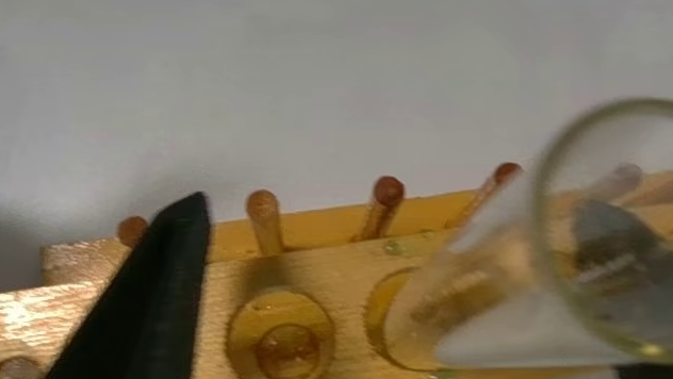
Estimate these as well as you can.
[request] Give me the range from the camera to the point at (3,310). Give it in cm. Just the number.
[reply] 13.8
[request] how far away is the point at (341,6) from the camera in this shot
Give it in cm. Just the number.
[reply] 26.2
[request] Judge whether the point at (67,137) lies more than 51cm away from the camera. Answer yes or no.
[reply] no
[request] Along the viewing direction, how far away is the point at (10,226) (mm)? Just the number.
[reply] 234
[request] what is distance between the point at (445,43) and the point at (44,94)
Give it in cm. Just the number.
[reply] 14.7
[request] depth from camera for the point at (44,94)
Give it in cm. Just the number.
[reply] 24.9
